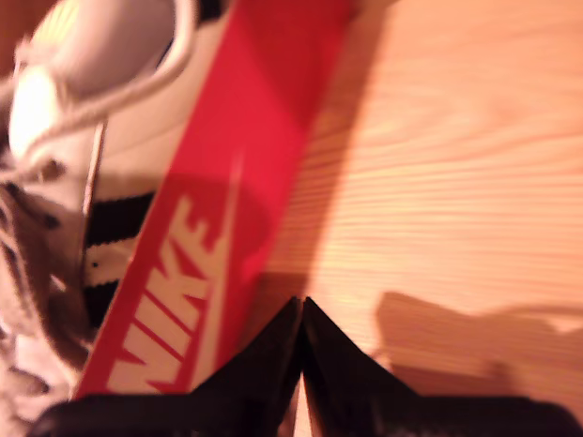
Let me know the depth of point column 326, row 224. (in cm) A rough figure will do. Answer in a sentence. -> The depth of point column 326, row 224 is 19 centimetres.
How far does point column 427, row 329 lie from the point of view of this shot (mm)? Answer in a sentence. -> Point column 427, row 329 appears at a camera distance of 161 millimetres.
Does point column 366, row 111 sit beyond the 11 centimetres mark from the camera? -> yes
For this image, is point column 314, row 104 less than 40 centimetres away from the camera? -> yes
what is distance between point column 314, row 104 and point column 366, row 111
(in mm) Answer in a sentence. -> Point column 314, row 104 and point column 366, row 111 are 26 millimetres apart.
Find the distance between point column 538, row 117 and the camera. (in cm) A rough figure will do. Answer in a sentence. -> From the lens, point column 538, row 117 is about 17 centimetres away.
